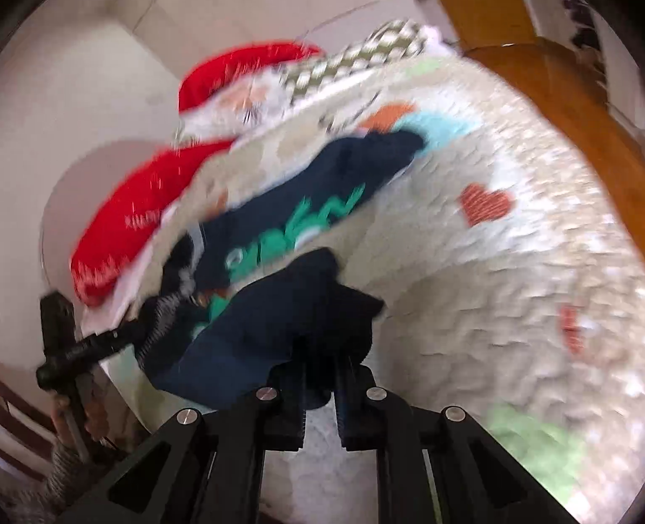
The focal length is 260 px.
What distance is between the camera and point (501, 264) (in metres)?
0.13

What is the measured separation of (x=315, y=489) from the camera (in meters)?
0.11

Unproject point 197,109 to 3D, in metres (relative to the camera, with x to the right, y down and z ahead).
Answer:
(-0.431, -0.543, 0.711)

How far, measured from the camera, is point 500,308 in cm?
12.1

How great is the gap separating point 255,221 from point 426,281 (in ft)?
0.73

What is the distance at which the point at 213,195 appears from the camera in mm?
530

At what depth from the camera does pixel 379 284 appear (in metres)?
0.18

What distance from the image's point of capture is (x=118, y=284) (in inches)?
31.09

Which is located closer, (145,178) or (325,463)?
(325,463)

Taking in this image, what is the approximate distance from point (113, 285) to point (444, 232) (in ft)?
3.73

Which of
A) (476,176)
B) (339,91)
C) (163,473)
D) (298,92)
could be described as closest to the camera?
(163,473)

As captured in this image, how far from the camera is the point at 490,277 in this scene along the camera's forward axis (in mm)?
134

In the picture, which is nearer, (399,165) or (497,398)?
(497,398)

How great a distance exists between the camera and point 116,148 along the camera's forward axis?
1296 mm

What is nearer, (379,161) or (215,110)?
(379,161)

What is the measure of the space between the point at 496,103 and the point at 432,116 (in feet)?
0.30

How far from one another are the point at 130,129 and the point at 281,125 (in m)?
1.78

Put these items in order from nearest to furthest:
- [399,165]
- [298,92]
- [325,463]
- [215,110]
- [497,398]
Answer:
[497,398]
[325,463]
[399,165]
[298,92]
[215,110]

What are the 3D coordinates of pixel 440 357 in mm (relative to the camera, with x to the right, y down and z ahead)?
(67, 53, 128)

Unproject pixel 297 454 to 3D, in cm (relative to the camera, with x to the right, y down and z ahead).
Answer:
(-1.6, 12.5, 13.3)

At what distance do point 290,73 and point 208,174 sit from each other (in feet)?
1.23

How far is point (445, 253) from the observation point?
0.531 feet

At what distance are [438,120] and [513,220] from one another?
0.16 m
